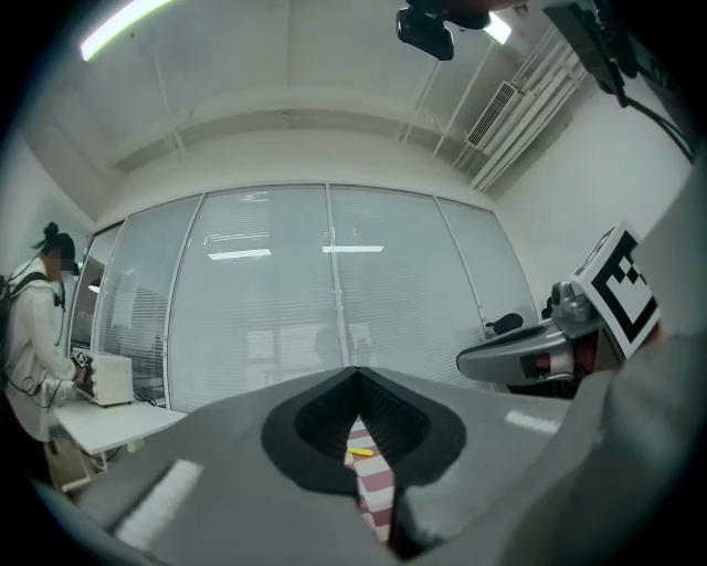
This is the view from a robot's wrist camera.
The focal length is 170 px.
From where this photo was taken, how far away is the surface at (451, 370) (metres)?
0.893
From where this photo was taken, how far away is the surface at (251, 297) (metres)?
0.808
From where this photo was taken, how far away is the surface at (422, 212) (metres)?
1.323
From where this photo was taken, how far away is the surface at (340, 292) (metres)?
0.929
